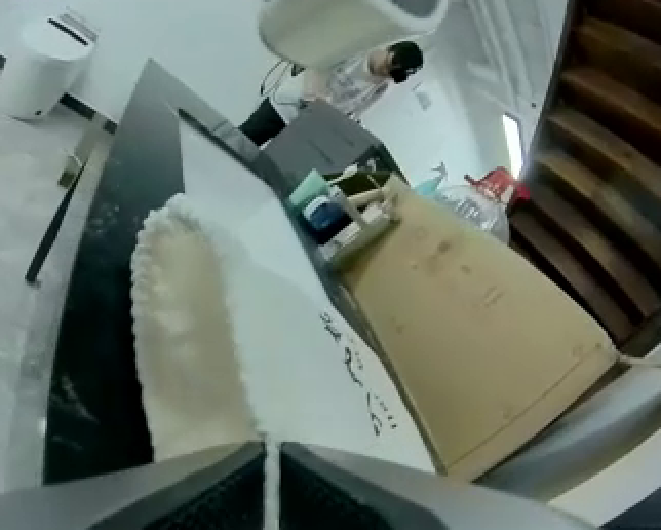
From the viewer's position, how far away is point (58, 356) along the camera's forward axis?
95 mm

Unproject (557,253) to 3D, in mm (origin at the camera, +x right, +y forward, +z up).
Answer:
(1586, 1983, 98)

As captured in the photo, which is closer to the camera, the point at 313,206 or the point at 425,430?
the point at 425,430

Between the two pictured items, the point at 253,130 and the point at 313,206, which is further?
the point at 253,130

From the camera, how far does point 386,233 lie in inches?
24.98

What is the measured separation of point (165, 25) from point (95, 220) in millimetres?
2279

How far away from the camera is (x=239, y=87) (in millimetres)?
2065

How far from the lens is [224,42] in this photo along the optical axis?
5.946 ft

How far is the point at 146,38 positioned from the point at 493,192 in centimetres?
220.6

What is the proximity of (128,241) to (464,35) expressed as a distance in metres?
3.279

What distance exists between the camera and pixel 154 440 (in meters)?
0.110

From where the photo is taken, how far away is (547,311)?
0.391 meters

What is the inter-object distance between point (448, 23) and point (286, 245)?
2956 millimetres

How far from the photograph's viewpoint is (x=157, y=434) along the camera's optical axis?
11.1cm

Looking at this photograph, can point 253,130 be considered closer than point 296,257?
No

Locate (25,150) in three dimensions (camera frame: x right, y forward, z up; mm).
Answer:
(-1463, 1038, 608)

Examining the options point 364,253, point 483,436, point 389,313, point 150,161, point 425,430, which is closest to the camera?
point 150,161

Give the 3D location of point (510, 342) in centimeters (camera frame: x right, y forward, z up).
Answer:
(25.7, 41.2, -10.4)

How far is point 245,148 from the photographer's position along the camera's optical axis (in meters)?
0.758

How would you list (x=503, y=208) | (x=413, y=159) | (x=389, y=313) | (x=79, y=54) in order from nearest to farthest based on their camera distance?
(x=389, y=313) < (x=503, y=208) < (x=79, y=54) < (x=413, y=159)

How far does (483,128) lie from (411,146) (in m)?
0.956

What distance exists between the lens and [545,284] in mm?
404

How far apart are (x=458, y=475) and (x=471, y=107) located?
3500mm
